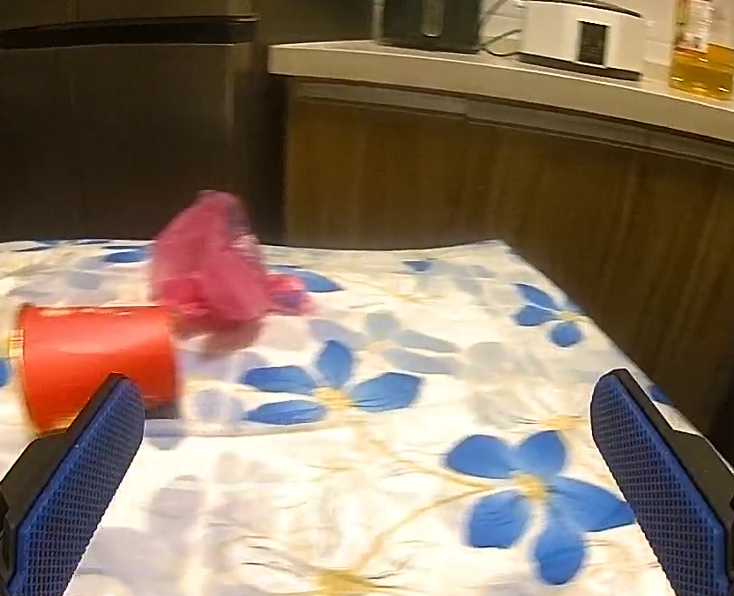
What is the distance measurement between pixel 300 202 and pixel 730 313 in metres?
0.82

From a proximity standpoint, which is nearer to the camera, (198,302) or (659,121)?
(198,302)

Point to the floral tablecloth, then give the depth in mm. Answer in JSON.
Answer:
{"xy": [370, 581], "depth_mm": 205}

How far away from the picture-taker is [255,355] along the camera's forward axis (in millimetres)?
340

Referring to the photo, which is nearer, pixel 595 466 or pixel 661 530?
pixel 661 530

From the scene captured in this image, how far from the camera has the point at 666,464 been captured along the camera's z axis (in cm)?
7.9

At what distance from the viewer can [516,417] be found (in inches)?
12.22

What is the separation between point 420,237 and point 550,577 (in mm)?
767

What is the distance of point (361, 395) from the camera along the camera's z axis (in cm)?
31.2

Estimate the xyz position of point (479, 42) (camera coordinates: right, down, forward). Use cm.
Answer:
(26.8, -59.5, 116.3)

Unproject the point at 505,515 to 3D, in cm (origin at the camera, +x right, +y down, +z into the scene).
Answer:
(6.5, 10.5, 24.0)

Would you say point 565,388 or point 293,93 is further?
point 293,93

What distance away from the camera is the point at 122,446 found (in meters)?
0.10

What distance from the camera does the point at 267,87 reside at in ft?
2.89

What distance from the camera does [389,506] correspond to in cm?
24.0

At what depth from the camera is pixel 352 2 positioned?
1125mm

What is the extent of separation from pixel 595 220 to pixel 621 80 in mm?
277

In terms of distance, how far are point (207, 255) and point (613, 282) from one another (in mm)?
753
